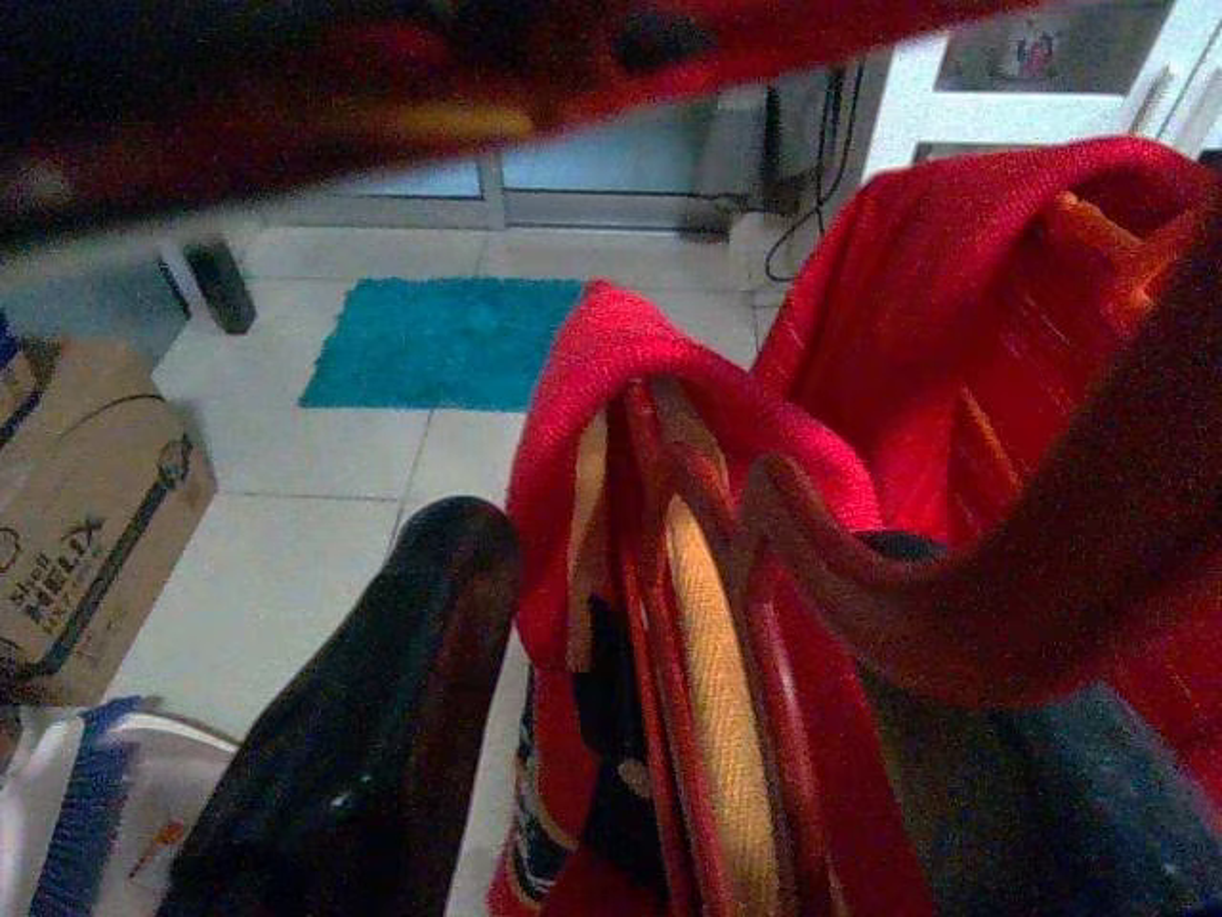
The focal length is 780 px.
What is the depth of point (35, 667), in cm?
77.4
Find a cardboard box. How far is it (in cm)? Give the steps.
Pixel: (107, 486)
Edge pixels: (107, 342), (107, 682)
Size in pixels = 682 - 342 = 340 px
Real size: about 38.0 cm
Distance = focal length * real size / size in pixels = 780 * 38.0 / 340 = 87.2 cm
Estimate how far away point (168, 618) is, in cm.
92.1
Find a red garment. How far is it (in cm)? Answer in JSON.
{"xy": [927, 249], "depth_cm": 21.4}
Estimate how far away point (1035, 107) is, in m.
0.854
